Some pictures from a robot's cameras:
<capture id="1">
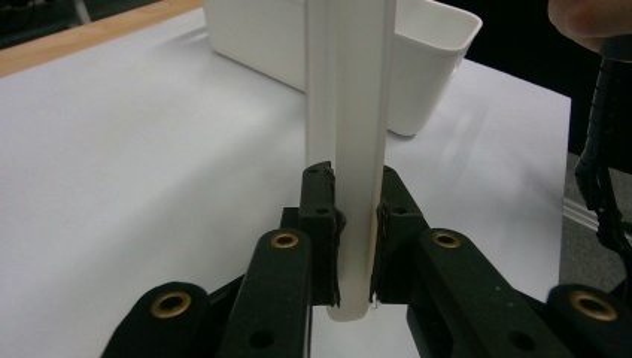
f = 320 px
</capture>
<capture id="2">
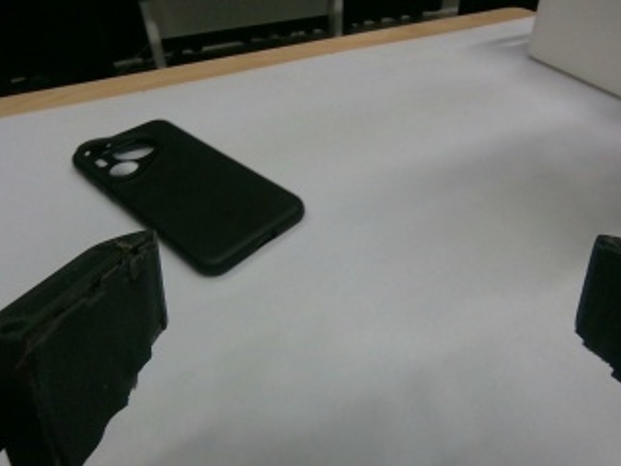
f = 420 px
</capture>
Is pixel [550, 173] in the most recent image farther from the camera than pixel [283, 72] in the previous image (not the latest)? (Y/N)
N

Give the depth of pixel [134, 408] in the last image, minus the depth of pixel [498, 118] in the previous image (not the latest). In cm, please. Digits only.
-18.3

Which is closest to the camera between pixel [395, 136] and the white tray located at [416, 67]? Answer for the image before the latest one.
white tray located at [416, 67]

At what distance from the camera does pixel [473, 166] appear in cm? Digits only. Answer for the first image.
30.0

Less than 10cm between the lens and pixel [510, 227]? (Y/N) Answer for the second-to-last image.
N

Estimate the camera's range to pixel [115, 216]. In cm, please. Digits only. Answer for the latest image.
26.7

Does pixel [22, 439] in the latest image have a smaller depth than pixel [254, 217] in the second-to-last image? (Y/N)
Y

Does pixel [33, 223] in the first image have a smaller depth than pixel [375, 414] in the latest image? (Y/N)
N

